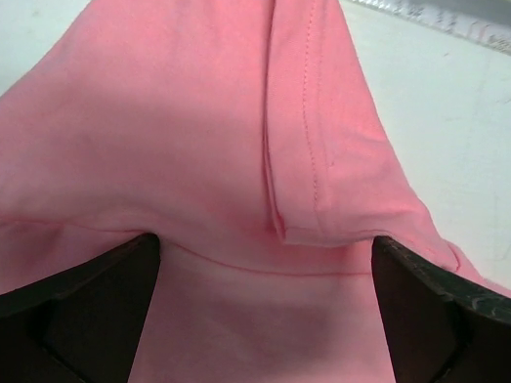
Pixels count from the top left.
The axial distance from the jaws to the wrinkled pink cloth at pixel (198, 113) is 3.1 cm.
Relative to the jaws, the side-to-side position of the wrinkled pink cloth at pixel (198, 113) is 2.3 cm left.
